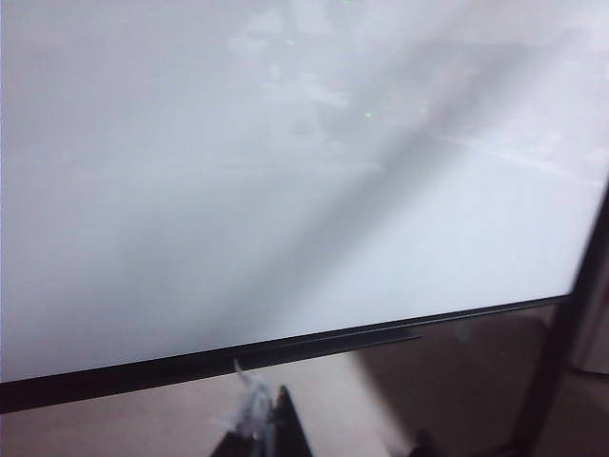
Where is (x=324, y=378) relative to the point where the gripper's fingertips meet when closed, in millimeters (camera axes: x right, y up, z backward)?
(46, -440, -1296)

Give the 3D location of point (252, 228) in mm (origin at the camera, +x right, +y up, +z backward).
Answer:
(-60, 2, -429)

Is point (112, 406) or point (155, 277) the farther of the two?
point (112, 406)

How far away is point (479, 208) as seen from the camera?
54.0 cm

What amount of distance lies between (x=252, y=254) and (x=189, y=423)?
3.033 feet

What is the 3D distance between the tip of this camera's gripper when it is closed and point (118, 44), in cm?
30.8

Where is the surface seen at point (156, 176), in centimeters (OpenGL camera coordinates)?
(-13.2, 4.5, -36.6)

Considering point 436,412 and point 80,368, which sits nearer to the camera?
point 80,368

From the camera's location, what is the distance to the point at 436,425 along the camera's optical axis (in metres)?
1.26

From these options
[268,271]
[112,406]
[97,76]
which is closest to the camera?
[97,76]

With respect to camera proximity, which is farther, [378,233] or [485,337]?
[485,337]

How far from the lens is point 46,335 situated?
383 mm

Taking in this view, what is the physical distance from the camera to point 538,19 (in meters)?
0.47

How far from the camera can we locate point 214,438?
44.98 inches

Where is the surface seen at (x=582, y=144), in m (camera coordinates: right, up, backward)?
(0.352, 0.111, -0.566)

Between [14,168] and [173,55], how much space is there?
14.4 cm

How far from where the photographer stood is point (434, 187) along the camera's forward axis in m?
0.50

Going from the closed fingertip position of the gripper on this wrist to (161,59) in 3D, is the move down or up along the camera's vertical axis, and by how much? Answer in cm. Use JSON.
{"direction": "up", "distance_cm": 16.7}

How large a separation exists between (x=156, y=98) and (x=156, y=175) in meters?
0.06

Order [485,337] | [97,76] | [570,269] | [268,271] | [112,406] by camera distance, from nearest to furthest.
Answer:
1. [97,76]
2. [268,271]
3. [570,269]
4. [112,406]
5. [485,337]

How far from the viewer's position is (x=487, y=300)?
0.61 metres

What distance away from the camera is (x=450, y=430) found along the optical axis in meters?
1.24

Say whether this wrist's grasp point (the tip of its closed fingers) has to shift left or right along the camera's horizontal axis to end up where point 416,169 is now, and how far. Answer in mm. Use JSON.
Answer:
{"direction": "right", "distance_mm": 125}

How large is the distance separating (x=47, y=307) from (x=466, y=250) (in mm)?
469

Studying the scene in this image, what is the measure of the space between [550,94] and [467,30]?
0.15 meters

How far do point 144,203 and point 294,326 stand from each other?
0.740ft

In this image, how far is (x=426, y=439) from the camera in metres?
1.17
